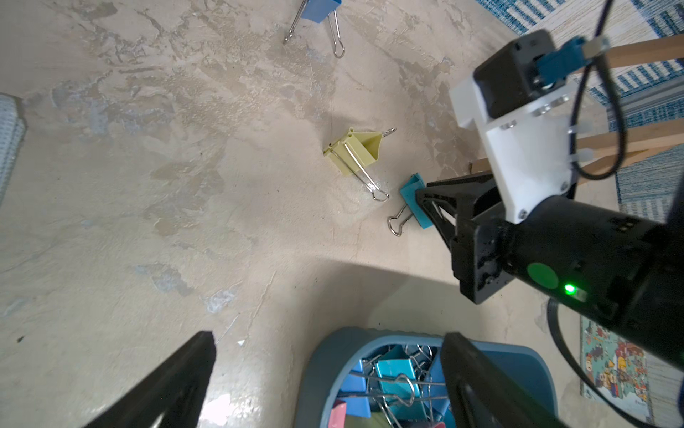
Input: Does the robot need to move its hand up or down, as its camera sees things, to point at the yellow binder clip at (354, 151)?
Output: up
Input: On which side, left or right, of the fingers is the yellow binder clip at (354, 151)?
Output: right
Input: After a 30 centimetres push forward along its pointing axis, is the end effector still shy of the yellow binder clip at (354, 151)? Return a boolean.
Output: false
